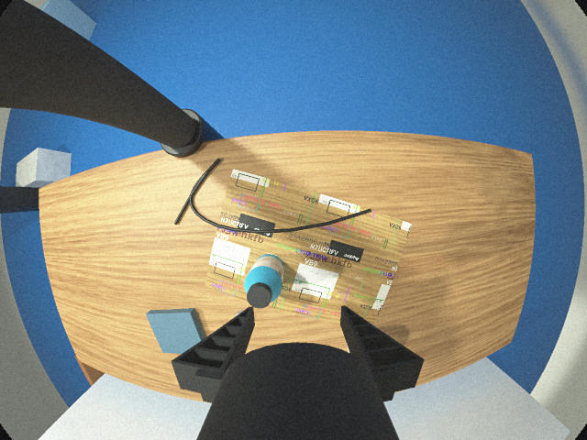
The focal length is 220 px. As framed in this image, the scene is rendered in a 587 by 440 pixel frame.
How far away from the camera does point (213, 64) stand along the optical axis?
1.109 metres

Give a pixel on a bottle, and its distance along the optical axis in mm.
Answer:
[264,280], 270 mm

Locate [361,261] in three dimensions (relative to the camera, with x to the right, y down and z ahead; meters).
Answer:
(0.120, 0.073, 0.374)

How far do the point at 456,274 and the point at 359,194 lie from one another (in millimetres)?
287

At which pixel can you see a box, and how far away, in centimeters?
[175, 329], 36.4 centimeters

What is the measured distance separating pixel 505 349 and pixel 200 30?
13.284 feet

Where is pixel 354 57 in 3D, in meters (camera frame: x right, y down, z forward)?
(0.386, -1.031, 1.107)

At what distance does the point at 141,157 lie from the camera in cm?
35.9

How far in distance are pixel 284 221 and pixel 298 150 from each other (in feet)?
0.396

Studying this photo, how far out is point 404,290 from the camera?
1.248ft

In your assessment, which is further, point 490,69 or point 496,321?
point 490,69

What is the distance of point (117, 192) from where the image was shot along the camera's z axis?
364 millimetres

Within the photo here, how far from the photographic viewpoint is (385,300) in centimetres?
38.2

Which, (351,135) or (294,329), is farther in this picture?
(294,329)

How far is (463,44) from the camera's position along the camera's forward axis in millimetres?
1072

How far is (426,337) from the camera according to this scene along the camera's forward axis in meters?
0.391

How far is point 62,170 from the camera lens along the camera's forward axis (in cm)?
106.0

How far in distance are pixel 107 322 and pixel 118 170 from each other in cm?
38.8
